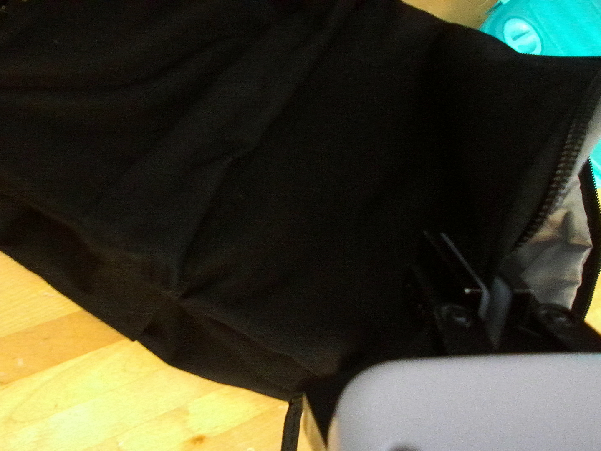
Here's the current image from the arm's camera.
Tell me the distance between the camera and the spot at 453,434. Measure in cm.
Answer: 6.9 cm
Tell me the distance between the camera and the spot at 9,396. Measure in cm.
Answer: 25.9 cm
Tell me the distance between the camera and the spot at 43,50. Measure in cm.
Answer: 22.0 cm
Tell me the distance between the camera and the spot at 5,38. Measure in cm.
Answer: 22.3 cm
